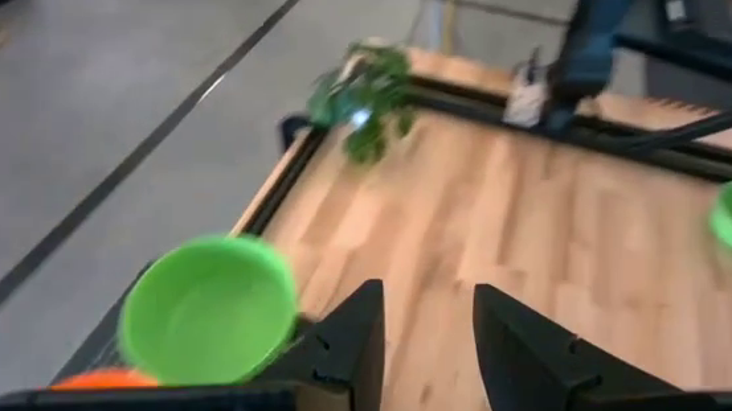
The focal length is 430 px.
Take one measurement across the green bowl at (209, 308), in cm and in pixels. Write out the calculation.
Physical size ~ 12.2 cm
Edges: (121, 314), (297, 306)
Apparent size = sqrt((297 - 121)**2 + (314 - 306)**2) = 176 px
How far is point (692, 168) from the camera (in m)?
0.700
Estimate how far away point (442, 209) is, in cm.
64.0
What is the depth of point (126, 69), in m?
2.205
